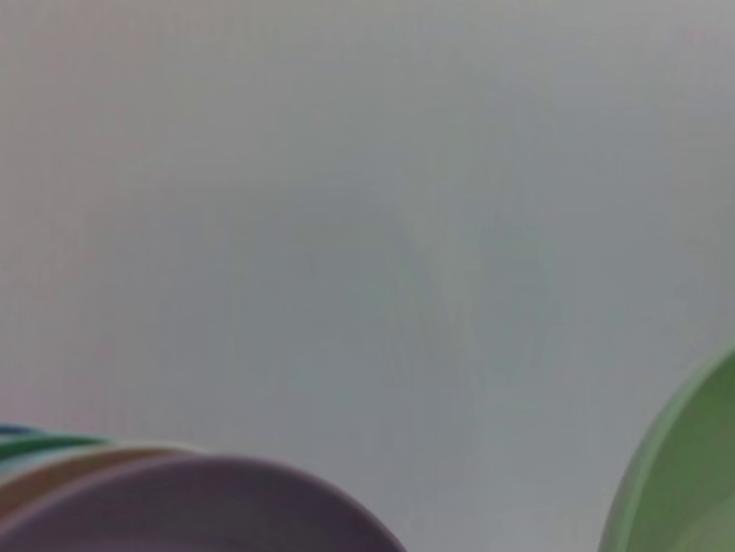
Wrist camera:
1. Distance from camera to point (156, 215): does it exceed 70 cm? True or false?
false
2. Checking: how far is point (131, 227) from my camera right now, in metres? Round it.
0.45 m
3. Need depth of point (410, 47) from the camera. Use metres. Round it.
0.54 m
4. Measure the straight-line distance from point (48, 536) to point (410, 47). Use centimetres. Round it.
40 cm
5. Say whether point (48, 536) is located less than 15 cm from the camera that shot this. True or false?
false
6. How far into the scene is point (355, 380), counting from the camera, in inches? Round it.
20 in
